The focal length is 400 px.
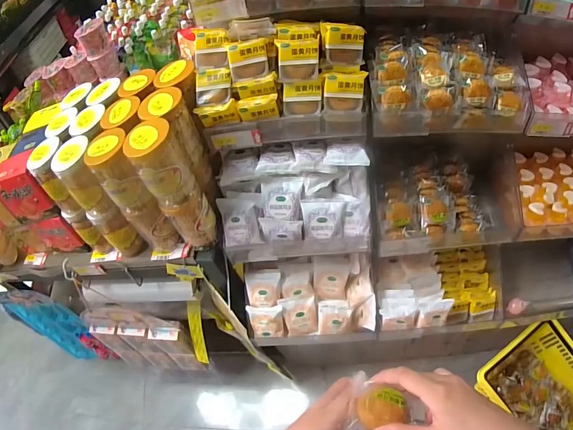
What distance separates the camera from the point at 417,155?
856 mm

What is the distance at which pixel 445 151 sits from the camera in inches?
32.42

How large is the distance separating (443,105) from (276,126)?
0.962 ft

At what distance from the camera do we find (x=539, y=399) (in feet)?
2.930

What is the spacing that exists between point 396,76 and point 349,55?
88mm

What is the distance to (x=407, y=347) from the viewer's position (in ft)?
3.876

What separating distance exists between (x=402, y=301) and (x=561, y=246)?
50.7cm

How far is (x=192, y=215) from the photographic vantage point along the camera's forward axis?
0.713 meters

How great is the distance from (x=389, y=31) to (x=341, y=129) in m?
0.247

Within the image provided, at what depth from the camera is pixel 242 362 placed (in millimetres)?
1410

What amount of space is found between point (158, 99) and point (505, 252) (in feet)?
3.075

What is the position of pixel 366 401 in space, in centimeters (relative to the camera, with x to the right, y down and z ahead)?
(7.3, 18.0, 34.8)

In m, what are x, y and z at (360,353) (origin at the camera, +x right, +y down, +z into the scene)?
(0.232, 0.452, 1.219)

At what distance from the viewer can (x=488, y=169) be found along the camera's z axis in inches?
33.03

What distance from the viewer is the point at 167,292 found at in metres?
0.938

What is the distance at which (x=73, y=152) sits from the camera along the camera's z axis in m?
0.606

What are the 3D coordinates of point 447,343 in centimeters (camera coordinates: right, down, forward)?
(53.0, 43.0, 119.3)

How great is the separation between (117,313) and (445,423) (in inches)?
37.26
